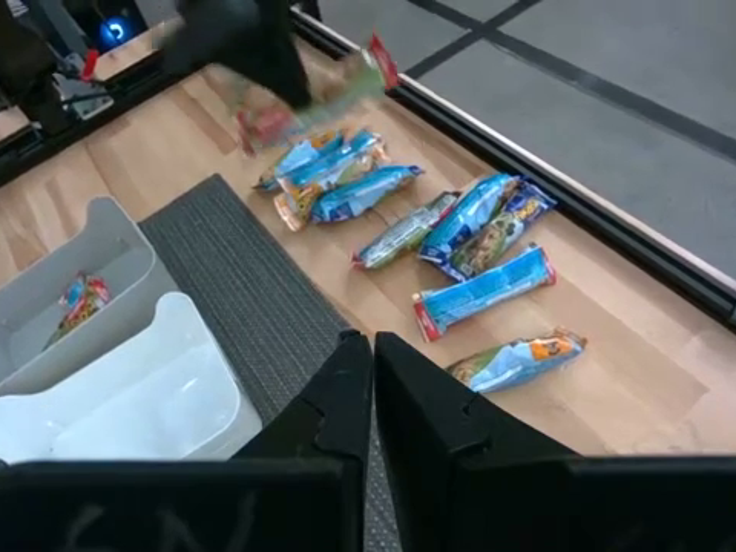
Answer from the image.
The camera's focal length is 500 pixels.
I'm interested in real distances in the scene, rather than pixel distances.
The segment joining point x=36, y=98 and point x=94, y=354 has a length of 0.41 meters.
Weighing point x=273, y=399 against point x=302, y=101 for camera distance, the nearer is point x=302, y=101.
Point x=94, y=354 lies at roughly 0.43 meters from the camera.
